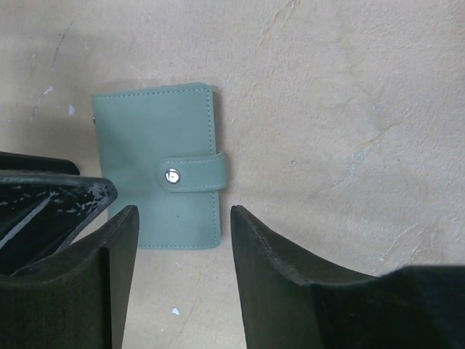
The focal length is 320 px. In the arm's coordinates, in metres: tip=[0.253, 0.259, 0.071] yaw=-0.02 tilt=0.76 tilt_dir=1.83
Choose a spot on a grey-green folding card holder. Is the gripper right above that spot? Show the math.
Grey-green folding card holder: at (163, 166)
Where the gripper would land: (202, 193)
Offset right in the picture ≈ -0.024 m
Offset up in the picture ≈ 0.016 m
Picture right, in the arm's axes = (cos(yaw), sin(yaw)) = (cos(-0.02), sin(-0.02)) = (1.000, -0.020)
Picture up, in the arm's axes = (-sin(yaw), cos(yaw)) = (0.020, 1.000)
Move = offset right × picture right + offset up × picture up = -0.024 × (1.000, -0.020) + 0.016 × (0.020, 1.000) = (-0.024, 0.016) m
New position = tip + move = (0.253, 0.259) + (-0.024, 0.016) = (0.229, 0.275) m
Length of the move = √((-0.024)² + 0.016²) = 0.029 m
Lined up (within 0.02 m)? 0.029 ≥ 0.02, so no
